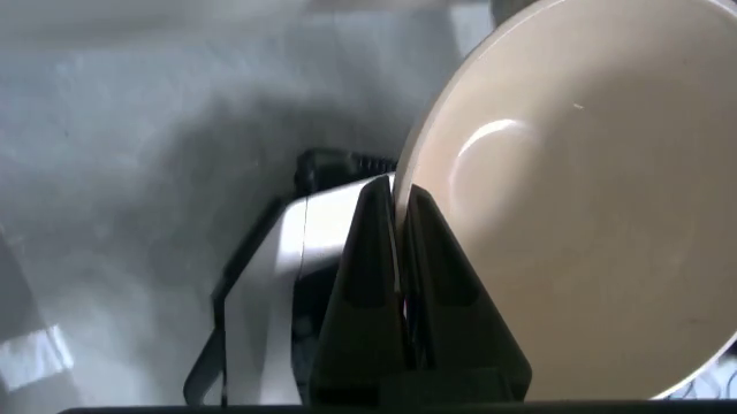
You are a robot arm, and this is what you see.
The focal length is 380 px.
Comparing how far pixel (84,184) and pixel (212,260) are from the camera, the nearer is pixel (84,184).
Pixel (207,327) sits 651 mm from the camera.
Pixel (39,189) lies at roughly 521 mm from the camera.
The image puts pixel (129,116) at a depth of 547 mm.
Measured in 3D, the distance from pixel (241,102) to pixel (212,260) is 266 mm.
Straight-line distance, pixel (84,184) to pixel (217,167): 182 mm.
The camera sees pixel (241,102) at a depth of 608 mm.
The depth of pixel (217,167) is 612 mm.
